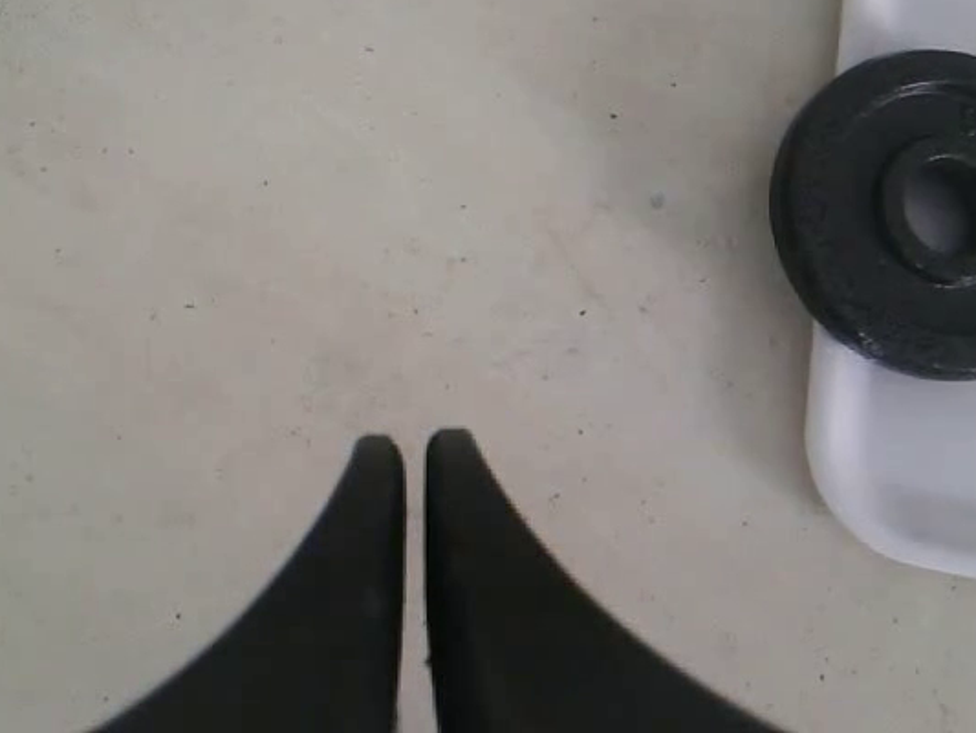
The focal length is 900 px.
<question>Teleop check — nudging the hand 30 centimetres forward, would it still be short of the black plate at pixel x=834, y=222?</question>
<answer>no</answer>
<question>How far must I translate sideways so my jaws align with the black plate at pixel x=834, y=222 in centimetres? Roughly is fine. Say it as you would aloud.</question>
<answer>right twelve centimetres</answer>
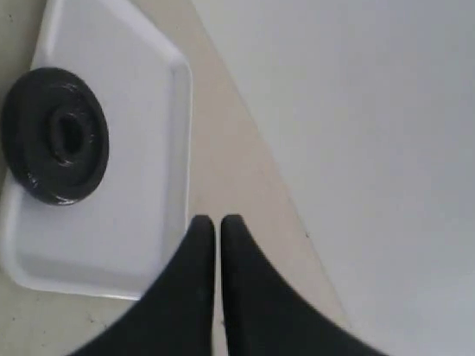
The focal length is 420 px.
<question>Teleop check — nudging the hand 50 centimetres forward, would it still be short of the white tray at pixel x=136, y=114?</question>
<answer>no</answer>
<question>How far must I translate sideways so my jaws align with the white tray in centimetres? Roughly is fine. Say it as you would aloud.</question>
<answer>left eight centimetres</answer>
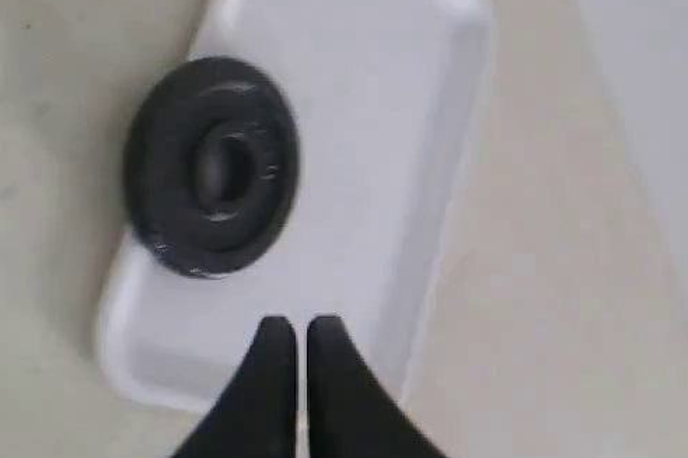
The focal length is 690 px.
<question>Teleop check — nudging the hand 60 centimetres forward, would it still be short of the tray at pixel x=381, y=56?</question>
<answer>no</answer>
<question>How far must I translate sideways so my jaws align with the tray at pixel x=381, y=56 in centimetres? Roughly is fine. Say it as you would aloud.</question>
<answer>right four centimetres</answer>
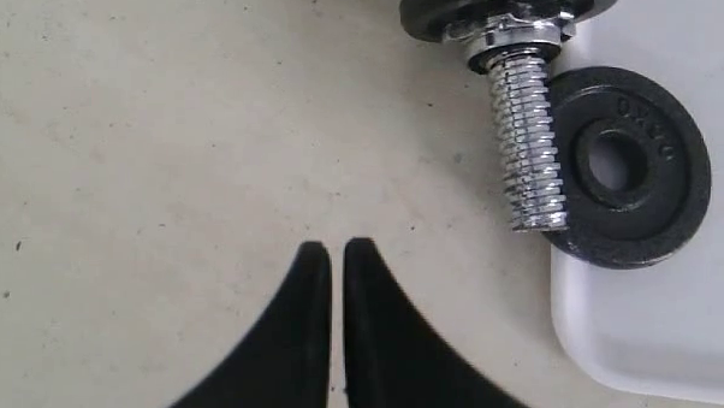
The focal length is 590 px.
<question>Teleop check — nudging the hand 6 centimetres forward, would it still be short of the tray at pixel x=652, y=335?</question>
<answer>yes</answer>
<question>How far must I translate sideways so my jaws align with the dumbbell bar at pixel x=530, y=149 in centimetres? Roughly is fine. Say it as you would aloud.</question>
<answer>right eight centimetres</answer>
